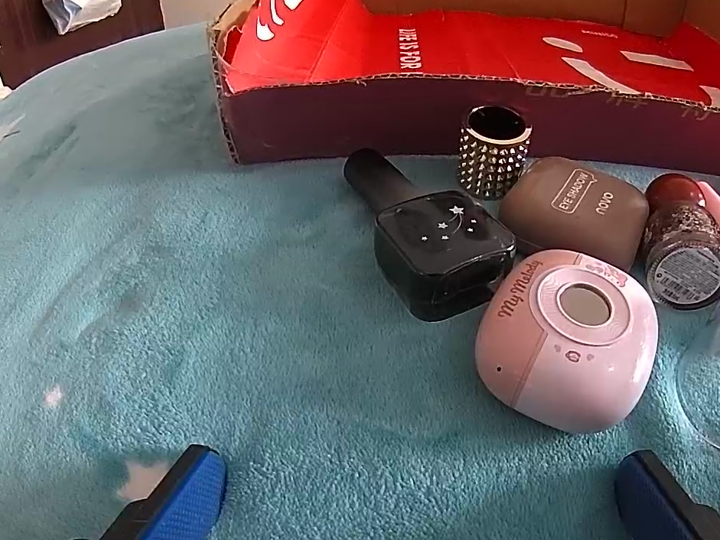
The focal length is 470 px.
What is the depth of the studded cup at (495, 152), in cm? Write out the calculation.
Actual size ≈ 2.5 cm
Opposite edges: (458, 146), (526, 158)
Size in the image = √((526 − 458)² + (158 − 146)²) = 69 px
Distance = focal length × actual size / size in the image = 470 × 2.5 / 69 = 17.0 cm
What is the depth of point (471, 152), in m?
0.164
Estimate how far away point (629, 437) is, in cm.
11.4
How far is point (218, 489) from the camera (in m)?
0.100
